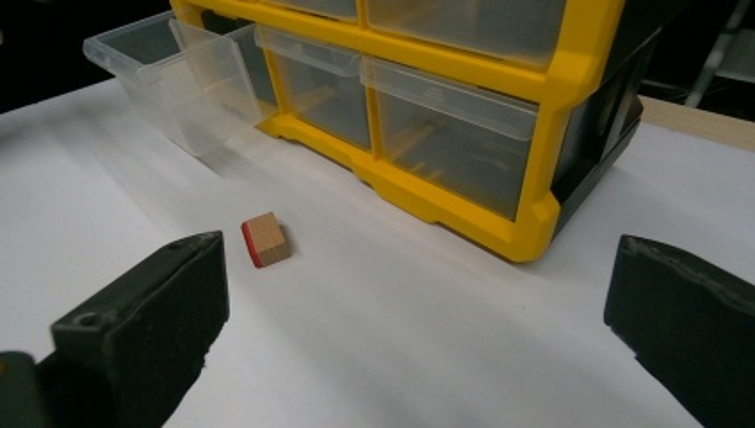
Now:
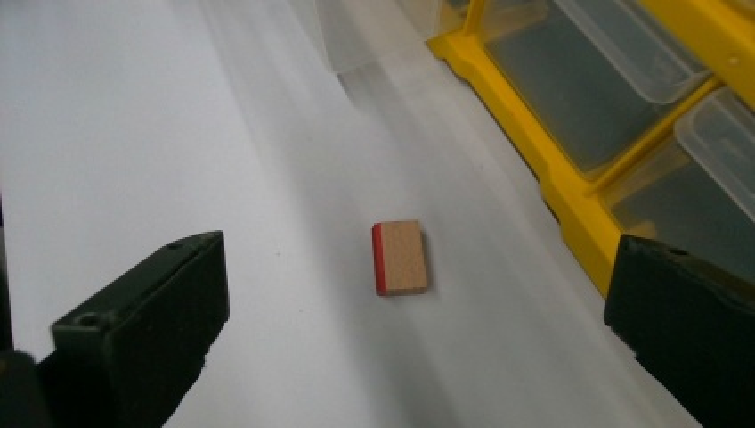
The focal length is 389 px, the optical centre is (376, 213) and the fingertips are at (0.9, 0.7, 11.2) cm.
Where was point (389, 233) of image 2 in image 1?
[253, 224]
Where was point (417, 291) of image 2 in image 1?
[284, 254]
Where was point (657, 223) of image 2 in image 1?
[427, 161]
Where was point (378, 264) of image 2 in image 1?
[249, 246]
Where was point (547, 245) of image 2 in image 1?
[373, 204]
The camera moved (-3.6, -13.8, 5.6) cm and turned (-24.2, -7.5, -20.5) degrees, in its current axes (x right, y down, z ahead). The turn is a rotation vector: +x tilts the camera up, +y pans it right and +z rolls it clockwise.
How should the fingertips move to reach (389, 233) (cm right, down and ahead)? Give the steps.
In image 1: (253, 224)
Lens distortion: small
With the camera's turn undone = (253, 224) rotated by (24.2, 7.5, 20.5) degrees = (332, 18)
Shift in y = 18 − 233 = -215 px
Pixels from centre = 18 − 213 = -195 px
Depth = (focal length × move down − pixels from centre × move ahead) ÷ shift = (389 × (-13.8) − (-195) × 5.6) ÷ (-215) = (-5368.2 − (-1092)) ÷ (-215) = -4276.2 ÷ (-215) = 19.9 cm
Right of the camera = (x − centre x) × depth ÷ focal length = (389 − 376) × 19.9 ÷ 389 = 0.7 cm
Down from the camera = (y − centre y) × depth ÷ focal length = (233 − 213) × 19.9 ÷ 389 = 1.0 cm
Offset = (right, down, depth) − fingertips = (0.7, 1.0, 19.9) − (0.9, 0.7, 11.2) = (-0.2, 0.3, 8.7) cm
Would the fingertips close on that exact spot? no
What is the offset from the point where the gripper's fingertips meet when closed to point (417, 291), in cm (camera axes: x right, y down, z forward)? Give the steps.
In image 1: (284, 254)
Lens distortion: small
With the camera's turn undone = (284, 254) rotated by (24.2, 7.5, 20.5) degrees = (354, 62)
Shift in y = 62 − 291 = -229 px
Pixels from centre = 62 − 213 = -151 px
Depth = (focal length × move down − pixels from centre × move ahead) ÷ shift = (389 × (-13.8) − (-151) × 5.6) ÷ (-229) = (-5368.2 − (-845.6)) ÷ (-229) = -4522.6 ÷ (-229) = 19.7 cm
Right of the camera = (x − centre x) × depth ÷ focal length = (417 − 376) × 19.7 ÷ 389 = 2.1 cm
Down from the camera = (y − centre y) × depth ÷ focal length = (291 − 213) × 19.7 ÷ 389 = 4.0 cm
Offset = (right, down, depth) − fingertips = (2.1, 4.0, 19.7) − (0.9, 0.7, 11.2) = (1.2, 3.3, 8.5) cm
Would the fingertips close on that exact spot? no
